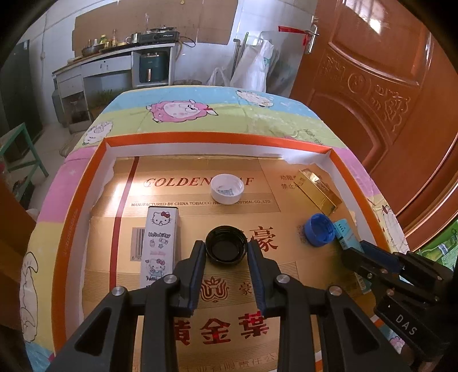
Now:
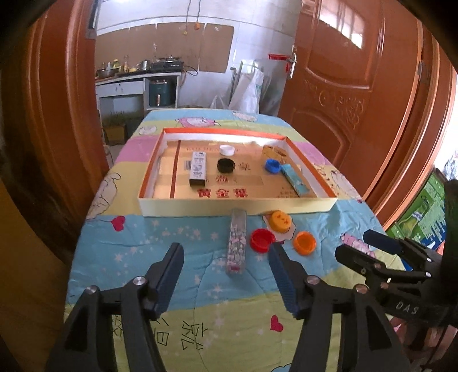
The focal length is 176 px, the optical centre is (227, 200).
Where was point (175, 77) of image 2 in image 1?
[168, 49]
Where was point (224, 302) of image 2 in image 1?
out of view
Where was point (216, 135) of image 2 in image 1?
[208, 144]
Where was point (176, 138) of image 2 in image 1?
[132, 155]
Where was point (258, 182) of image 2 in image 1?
hidden
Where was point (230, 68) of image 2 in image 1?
[232, 39]
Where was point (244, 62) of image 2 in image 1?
[249, 33]
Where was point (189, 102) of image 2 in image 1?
[186, 76]
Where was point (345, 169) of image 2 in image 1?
[375, 178]
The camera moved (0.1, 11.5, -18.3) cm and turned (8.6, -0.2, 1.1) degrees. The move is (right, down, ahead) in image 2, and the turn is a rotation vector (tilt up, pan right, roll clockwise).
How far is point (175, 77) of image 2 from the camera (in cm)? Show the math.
In image 1: (168, 49)
Lens distortion: too large to triangulate
Depth ≈ 131.7 cm
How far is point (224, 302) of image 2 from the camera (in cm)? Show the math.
In image 1: out of view, so can't triangulate
Depth ≈ 15.3 cm
